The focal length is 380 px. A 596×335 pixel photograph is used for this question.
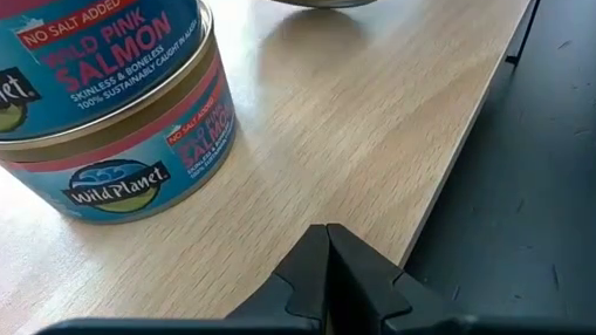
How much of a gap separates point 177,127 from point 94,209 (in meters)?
0.05

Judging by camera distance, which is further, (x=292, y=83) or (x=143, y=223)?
(x=292, y=83)

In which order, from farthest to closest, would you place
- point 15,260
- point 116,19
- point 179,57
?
1. point 15,260
2. point 179,57
3. point 116,19

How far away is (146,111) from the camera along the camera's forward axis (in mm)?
132

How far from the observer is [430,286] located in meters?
0.13

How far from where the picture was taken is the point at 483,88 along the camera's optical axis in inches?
7.32

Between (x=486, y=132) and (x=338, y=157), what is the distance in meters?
0.07

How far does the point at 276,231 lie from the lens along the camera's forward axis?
0.15m

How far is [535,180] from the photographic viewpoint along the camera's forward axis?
155mm

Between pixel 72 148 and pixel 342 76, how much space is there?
13.6 cm

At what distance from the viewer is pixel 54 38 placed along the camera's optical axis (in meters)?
0.10

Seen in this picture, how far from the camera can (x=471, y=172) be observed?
16.3 cm

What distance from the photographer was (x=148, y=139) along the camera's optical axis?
138 millimetres

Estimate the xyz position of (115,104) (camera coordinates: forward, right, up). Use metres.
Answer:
(0.124, -0.060, 0.020)

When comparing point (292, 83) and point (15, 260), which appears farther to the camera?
point (292, 83)

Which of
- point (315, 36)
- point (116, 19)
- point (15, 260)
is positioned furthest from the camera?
point (315, 36)

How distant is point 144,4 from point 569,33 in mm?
220

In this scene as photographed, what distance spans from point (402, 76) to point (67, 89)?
15.3 cm

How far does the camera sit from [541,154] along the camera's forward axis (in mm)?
163

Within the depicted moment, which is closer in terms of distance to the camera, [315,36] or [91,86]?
[91,86]

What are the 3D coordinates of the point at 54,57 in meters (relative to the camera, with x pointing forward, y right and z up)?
(0.106, -0.068, 0.031)

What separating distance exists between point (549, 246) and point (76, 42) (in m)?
0.17

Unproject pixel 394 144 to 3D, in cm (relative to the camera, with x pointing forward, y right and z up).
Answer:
(17.2, 4.3, 1.0)
